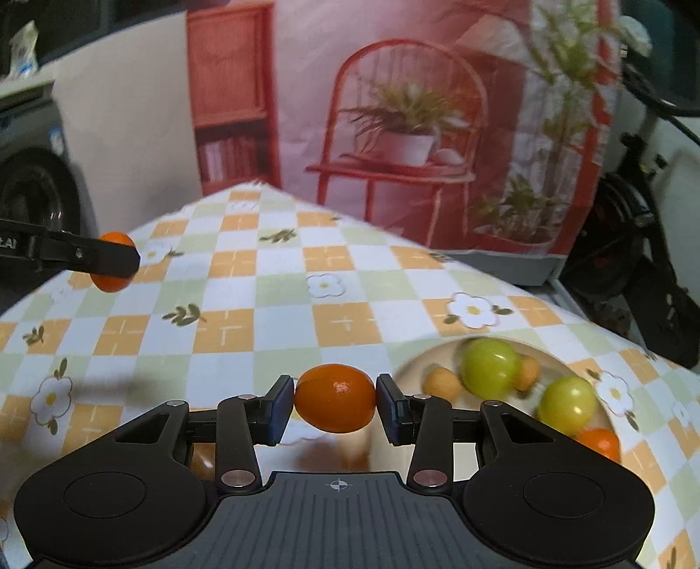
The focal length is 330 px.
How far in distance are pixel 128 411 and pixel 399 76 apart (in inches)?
31.71

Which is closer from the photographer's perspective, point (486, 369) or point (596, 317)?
point (486, 369)

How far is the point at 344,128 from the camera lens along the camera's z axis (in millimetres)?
702

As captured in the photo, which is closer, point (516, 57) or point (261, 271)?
point (261, 271)

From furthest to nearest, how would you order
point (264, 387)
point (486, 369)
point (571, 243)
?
point (571, 243)
point (264, 387)
point (486, 369)

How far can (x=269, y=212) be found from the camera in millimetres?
472

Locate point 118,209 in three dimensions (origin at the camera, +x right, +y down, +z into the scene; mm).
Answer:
(-849, -377, 1031)

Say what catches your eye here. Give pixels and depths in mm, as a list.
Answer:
- oval orange fruit (335,403): 133 mm
- tabletop (263,324): 290 mm

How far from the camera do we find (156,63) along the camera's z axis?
28.39 inches

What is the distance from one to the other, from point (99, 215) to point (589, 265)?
6.317 ft

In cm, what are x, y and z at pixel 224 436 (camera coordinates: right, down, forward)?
(-2.7, 3.2, 7.2)

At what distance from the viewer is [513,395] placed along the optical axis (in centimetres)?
22.7

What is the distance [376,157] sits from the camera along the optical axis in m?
0.757

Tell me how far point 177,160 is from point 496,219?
3.523 feet

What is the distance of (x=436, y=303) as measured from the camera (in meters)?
0.321

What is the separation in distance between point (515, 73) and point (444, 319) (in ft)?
2.555

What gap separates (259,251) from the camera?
385mm

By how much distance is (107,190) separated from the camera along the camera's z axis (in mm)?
968
